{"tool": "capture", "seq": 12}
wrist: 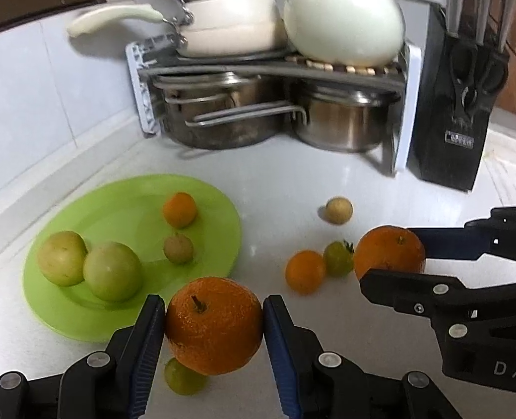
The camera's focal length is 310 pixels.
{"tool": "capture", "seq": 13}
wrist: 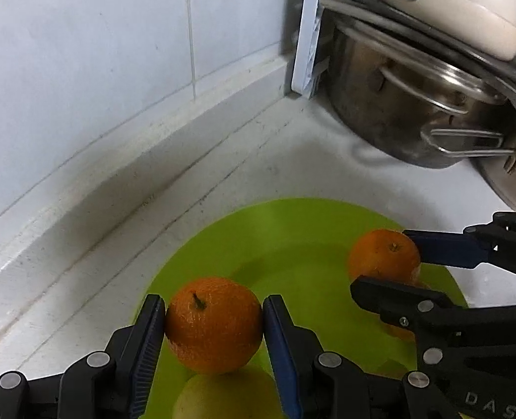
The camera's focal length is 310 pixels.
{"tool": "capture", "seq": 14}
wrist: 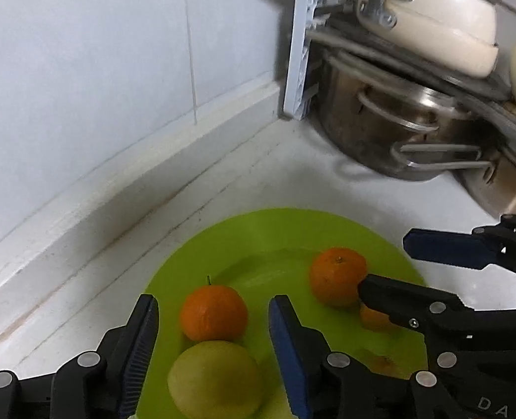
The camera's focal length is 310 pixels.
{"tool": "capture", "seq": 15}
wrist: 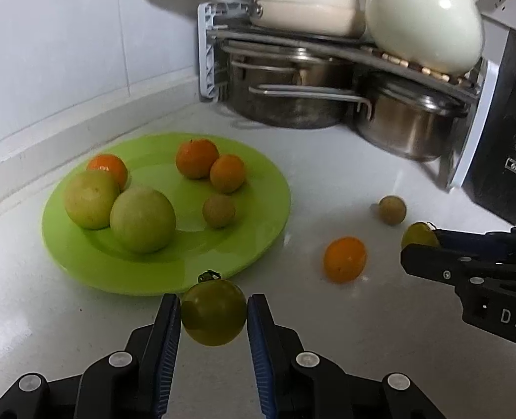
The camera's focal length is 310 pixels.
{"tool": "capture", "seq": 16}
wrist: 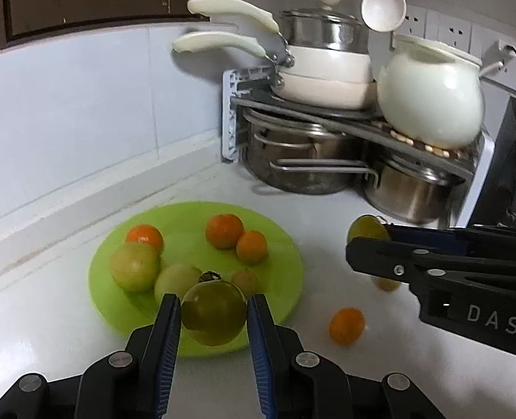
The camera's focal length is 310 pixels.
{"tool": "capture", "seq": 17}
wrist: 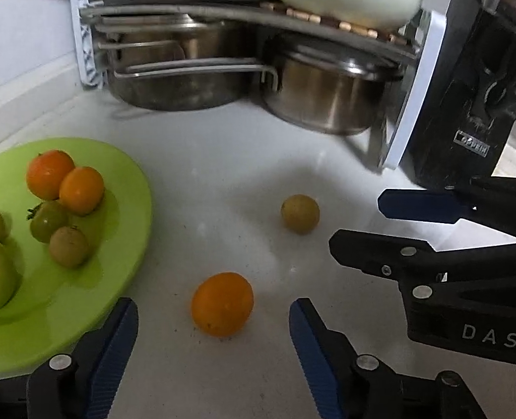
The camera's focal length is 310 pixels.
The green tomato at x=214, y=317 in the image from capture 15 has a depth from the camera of 4.4 inches.
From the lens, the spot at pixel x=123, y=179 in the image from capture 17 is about 8.5 inches away.
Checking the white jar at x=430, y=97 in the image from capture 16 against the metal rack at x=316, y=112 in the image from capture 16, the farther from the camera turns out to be the metal rack.
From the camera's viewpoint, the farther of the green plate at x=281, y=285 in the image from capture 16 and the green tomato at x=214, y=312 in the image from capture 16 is the green plate.
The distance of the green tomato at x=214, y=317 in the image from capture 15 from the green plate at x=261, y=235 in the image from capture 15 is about 4.7 inches.
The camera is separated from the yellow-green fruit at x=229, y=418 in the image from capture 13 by 3.9 inches.
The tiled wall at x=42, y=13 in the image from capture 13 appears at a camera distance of 3.7 inches.
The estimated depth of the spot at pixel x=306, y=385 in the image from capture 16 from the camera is 2.7 inches.
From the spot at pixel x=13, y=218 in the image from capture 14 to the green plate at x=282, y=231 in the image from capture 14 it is 7.9 inches.
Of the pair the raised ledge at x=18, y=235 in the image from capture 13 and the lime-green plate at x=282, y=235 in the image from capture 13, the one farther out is the lime-green plate.
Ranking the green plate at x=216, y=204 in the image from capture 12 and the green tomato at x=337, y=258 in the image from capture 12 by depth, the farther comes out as the green plate.
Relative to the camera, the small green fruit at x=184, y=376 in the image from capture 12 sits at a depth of 6.5 inches.
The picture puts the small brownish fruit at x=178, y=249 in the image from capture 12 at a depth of 9.9 inches.
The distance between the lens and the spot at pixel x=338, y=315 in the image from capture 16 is 10.1 inches.
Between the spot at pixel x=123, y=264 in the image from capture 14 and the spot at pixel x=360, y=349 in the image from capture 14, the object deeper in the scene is the spot at pixel x=123, y=264 in the image from capture 14.
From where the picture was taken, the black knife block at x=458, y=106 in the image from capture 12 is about 11.9 inches away.
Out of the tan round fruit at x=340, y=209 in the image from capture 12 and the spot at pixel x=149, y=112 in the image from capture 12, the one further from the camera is the spot at pixel x=149, y=112 in the image from capture 12.
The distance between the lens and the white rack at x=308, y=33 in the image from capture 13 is 10.1 inches.
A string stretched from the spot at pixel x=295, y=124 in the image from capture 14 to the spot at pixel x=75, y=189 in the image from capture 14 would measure 10.7 inches.
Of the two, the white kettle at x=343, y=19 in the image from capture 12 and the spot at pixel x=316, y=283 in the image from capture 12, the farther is the white kettle at x=343, y=19 in the image from capture 12.
